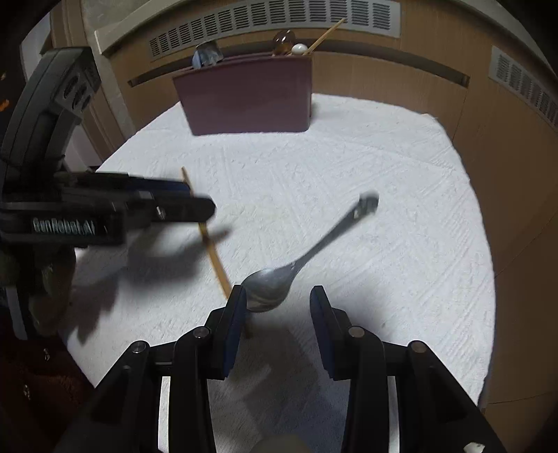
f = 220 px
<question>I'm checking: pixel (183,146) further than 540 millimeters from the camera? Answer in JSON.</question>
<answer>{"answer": false}</answer>
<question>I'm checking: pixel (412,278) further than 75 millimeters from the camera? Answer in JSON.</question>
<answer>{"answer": true}</answer>
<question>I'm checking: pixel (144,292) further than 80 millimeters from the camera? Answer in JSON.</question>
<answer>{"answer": true}</answer>
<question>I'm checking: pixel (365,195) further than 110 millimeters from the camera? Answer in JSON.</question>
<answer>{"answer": true}</answer>
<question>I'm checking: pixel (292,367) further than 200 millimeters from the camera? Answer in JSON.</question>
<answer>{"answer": false}</answer>
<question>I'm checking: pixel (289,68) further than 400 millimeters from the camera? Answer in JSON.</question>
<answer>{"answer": false}</answer>
